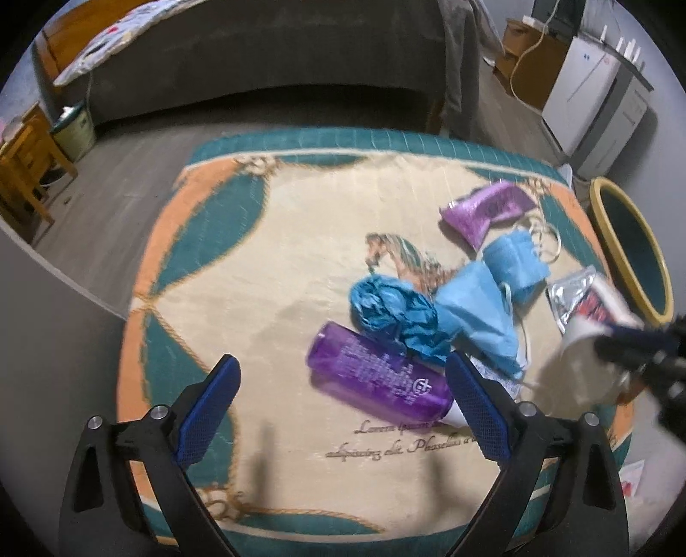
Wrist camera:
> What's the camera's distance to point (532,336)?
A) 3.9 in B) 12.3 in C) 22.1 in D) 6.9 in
D)
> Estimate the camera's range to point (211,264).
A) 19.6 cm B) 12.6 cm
A)
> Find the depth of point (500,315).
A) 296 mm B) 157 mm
B)
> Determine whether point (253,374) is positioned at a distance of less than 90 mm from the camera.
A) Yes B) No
B)
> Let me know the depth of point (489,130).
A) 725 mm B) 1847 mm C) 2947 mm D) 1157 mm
A)
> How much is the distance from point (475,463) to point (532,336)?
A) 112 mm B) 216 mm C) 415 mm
A)
